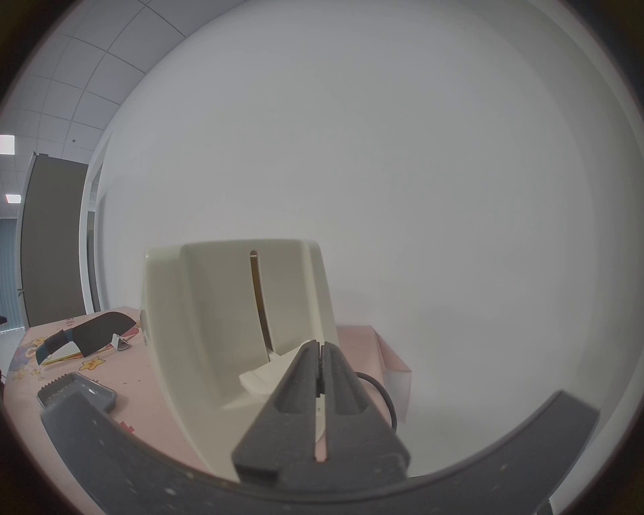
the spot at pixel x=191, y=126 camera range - 43 cm
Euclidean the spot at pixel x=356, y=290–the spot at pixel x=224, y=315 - 28 cm
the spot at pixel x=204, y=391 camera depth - 6 cm
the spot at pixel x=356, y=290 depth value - 33 cm
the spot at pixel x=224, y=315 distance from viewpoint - 8 cm
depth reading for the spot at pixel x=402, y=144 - 28 cm
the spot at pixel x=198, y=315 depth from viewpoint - 7 cm
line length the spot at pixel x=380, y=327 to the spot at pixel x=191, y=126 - 83 cm
